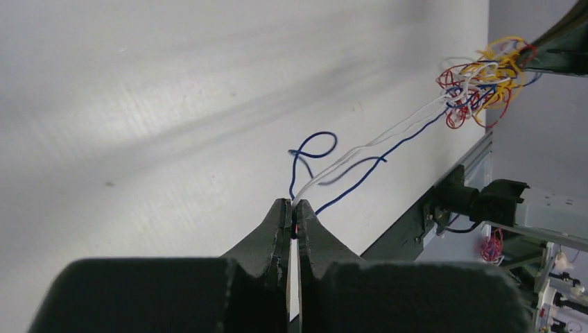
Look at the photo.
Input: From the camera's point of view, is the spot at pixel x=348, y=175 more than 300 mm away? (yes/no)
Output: Yes
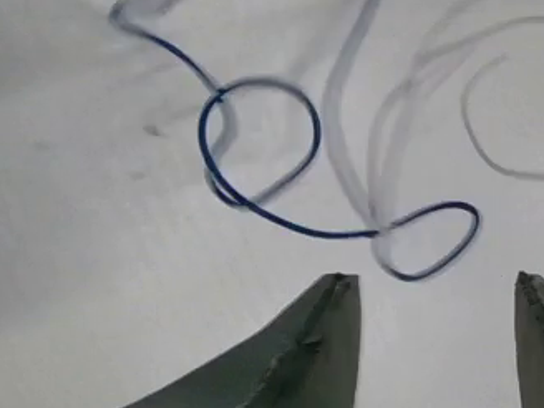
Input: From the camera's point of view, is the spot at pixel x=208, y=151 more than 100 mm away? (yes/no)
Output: Yes
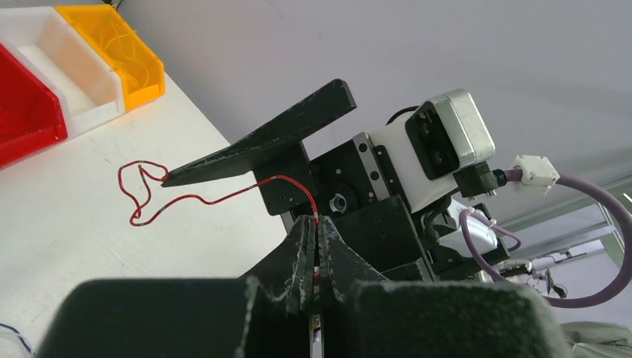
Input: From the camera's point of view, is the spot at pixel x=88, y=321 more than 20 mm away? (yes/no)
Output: Yes
